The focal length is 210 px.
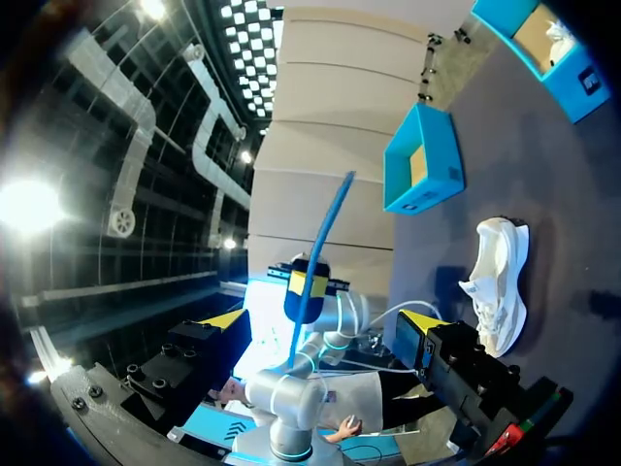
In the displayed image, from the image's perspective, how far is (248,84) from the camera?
4.175 meters

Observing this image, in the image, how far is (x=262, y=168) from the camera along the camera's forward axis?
1908 mm

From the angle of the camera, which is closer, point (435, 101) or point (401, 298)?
point (401, 298)

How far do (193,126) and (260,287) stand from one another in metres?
5.047

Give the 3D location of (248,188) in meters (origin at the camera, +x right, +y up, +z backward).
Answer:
(-2.503, 1.650, -6.310)

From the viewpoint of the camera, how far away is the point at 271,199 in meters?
2.002

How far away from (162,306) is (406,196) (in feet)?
18.821

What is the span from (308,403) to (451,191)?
699 millimetres

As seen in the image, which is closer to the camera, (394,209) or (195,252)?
(394,209)

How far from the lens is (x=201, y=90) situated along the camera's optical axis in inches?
148.67

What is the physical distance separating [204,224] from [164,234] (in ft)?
5.672

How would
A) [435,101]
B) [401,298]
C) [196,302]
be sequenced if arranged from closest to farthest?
[401,298] < [435,101] < [196,302]

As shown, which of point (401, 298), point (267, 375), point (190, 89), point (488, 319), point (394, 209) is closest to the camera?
point (488, 319)

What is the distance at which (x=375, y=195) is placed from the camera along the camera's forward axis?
2.004 metres

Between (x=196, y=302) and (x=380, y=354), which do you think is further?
(x=196, y=302)

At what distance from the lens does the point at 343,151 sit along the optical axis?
2.054m

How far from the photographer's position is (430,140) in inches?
19.61

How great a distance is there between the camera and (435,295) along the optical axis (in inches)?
23.81

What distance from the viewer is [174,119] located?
10.890 ft

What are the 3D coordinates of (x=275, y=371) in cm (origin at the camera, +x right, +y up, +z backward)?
(-13.1, -35.0, -44.7)

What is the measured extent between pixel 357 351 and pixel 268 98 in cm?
616.9

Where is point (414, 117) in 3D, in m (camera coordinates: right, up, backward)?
(0.325, 0.436, -0.593)

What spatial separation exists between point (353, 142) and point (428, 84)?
4.456 ft
